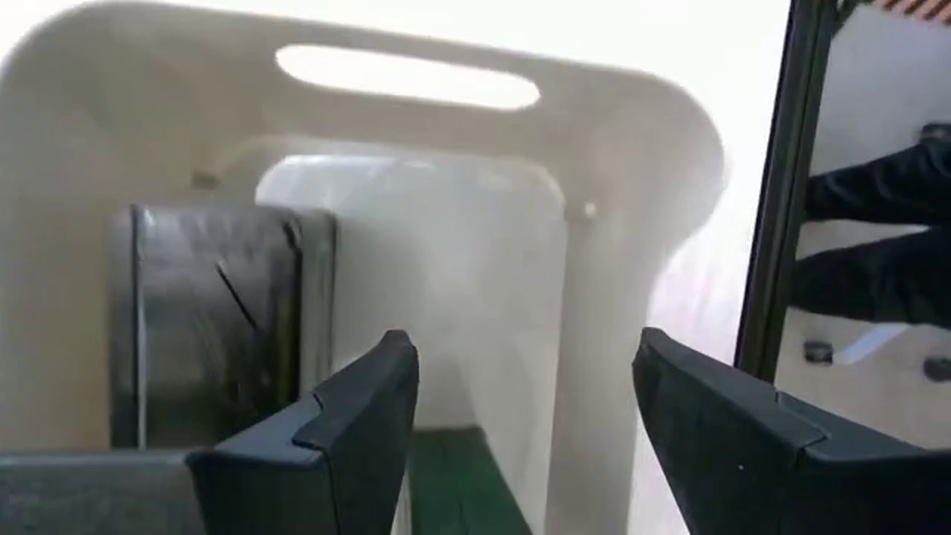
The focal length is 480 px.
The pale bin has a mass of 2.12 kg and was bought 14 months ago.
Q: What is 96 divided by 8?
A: 96 divided by 8 is 12.
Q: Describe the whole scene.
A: A two-fingered dark gripper is held over a pale bin that has a slot-shaped handle opening. Inside the bin are a dark, shiny boxy object and a flat dark green object. Off to the right, past a black edge, someone's legs in dark trousers can be seen above a light floor.
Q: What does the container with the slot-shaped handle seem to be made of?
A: It seems to be made of white plastic.
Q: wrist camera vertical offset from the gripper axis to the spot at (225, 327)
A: 1.8 centimeters up
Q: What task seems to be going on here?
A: Reaching into a bin, perhaps to pick or place something
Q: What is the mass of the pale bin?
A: The pale bin has a mass of 2.12 kg.
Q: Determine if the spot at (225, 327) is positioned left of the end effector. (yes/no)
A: Yes
